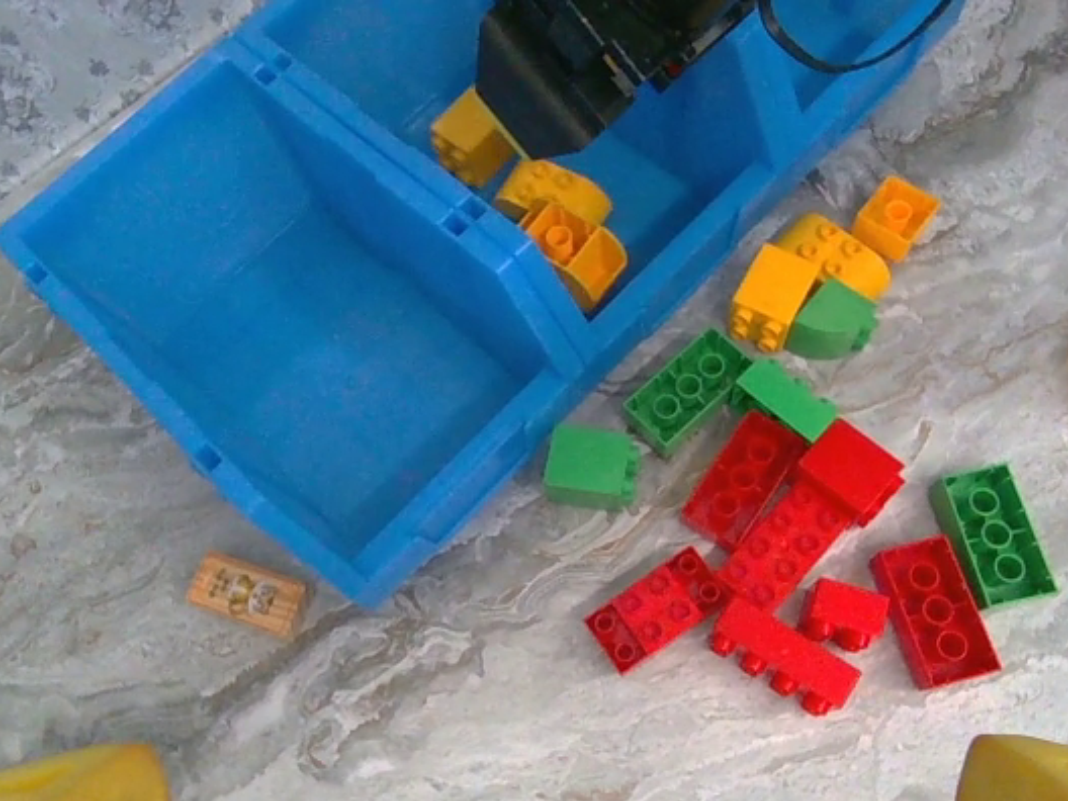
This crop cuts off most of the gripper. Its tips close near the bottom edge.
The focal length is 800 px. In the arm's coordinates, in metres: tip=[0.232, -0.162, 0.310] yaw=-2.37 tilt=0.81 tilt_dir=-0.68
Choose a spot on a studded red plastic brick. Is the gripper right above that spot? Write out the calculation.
Studded red plastic brick: at (844, 615)
Going straight down, the gripper lands at: (636, 780)
Offset right in the image ≈ 0.095 m
Offset up in the image ≈ 0.069 m
Image right, in the arm's axes = (cos(yaw), sin(yaw)) = (cos(-2.37), sin(-2.37)) = (-0.717, -0.697)
Image up, in the arm's axes = (-sin(yaw), cos(yaw)) = (0.697, -0.717)
Move = offset right × image right + offset up × image up = 0.095 × (-0.717, -0.697) + 0.069 × (0.697, -0.717) = (-0.020, -0.116) m
Goal = tip + move = (0.232, -0.162) + (-0.020, -0.116) = (0.212, -0.278) m
Length of the move = √((-0.020)² + (-0.116)²) = 0.118 m
Lined up (within 0.02 m)? 0.118 ≥ 0.02, so no
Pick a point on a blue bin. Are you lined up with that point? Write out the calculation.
Blue bin: at (354, 342)
Going straight down, the gripper lands at: (636, 780)
Offset right in the image ≈ -0.151 m
Offset up in the image ≈ 0.235 m
Image right, in the arm's axes = (cos(yaw), sin(yaw)) = (cos(-2.37), sin(-2.37)) = (-0.717, -0.697)
Image up, in the arm's axes = (-sin(yaw), cos(yaw)) = (0.697, -0.717)
Move = offset right × image right + offset up × image up = -0.151 × (-0.717, -0.697) + 0.235 × (0.697, -0.717) = (0.272, -0.063) m
Goal = tip + move = (0.232, -0.162) + (0.272, -0.063) = (0.504, -0.225) m
Length of the move = √(0.272² + (-0.063)²) = 0.279 m
Lined up (within 0.02 m)? 0.279 ≥ 0.02, so no
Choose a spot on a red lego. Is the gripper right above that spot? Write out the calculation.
Red lego: at (947, 646)
Going straight down, the gripper lands at: (636, 780)
Offset right in the image ≈ 0.143 m
Offset up in the image ≈ 0.057 m
Image right, in the arm's axes = (cos(yaw), sin(yaw)) = (cos(-2.37), sin(-2.37)) = (-0.717, -0.697)
Image up, in the arm's axes = (-sin(yaw), cos(yaw)) = (0.697, -0.717)
Move = offset right × image right + offset up × image up = 0.143 × (-0.717, -0.697) + 0.057 × (0.697, -0.717) = (-0.063, -0.141) m
Goal = tip + move = (0.232, -0.162) + (-0.063, -0.141) = (0.169, -0.303) m
Length of the move = √((-0.063)² + (-0.141)²) = 0.154 m
Lined up (within 0.02 m)? 0.154 ≥ 0.02, so no
